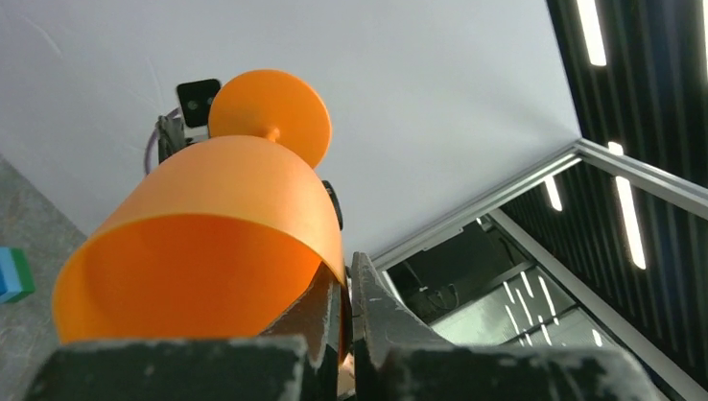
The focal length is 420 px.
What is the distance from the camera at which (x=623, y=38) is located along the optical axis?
2.199 meters

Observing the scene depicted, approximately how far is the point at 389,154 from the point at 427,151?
7.8cm

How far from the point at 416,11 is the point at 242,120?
0.573 metres

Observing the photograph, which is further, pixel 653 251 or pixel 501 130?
pixel 653 251

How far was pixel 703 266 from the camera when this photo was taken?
102.26 inches

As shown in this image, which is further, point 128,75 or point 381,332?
point 128,75

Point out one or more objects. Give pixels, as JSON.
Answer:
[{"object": "rim wall", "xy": [211, 234]}]

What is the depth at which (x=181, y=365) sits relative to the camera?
0.105 ft

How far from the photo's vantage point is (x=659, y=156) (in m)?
2.384

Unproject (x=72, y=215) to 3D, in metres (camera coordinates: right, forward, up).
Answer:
(-0.498, 0.728, -0.026)

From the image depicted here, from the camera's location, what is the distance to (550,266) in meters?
4.628

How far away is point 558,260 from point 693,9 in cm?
341.6

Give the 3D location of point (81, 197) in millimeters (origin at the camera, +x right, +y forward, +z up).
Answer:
(-489, 739, 6)

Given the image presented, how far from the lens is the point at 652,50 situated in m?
2.051

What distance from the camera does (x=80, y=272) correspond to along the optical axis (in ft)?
0.407

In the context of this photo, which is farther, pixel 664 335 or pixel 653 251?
pixel 664 335

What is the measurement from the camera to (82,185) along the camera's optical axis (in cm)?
73.6

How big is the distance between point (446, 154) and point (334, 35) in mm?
321
